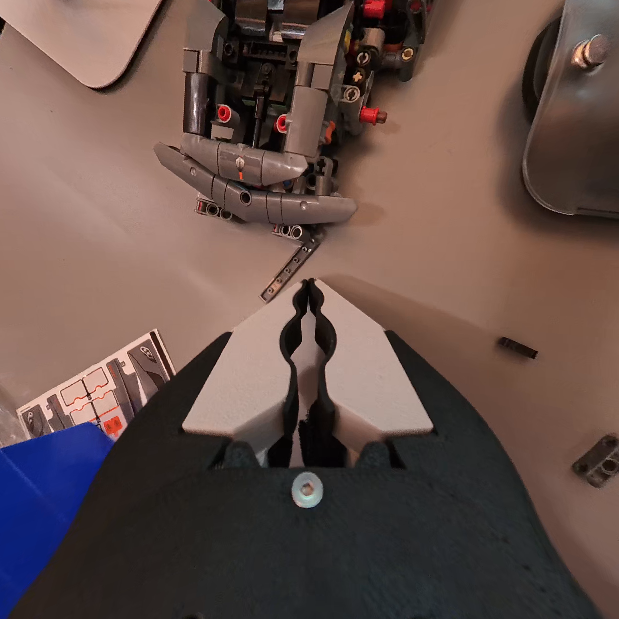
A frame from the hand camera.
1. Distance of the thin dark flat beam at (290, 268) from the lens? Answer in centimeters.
15.6cm.
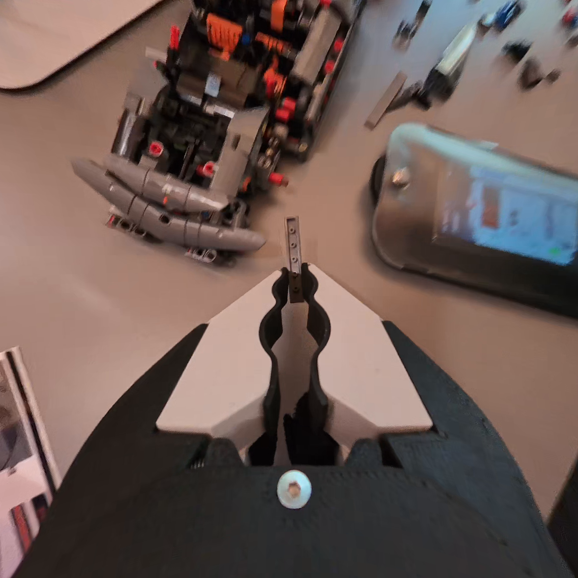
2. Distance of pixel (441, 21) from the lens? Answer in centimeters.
24.7cm.
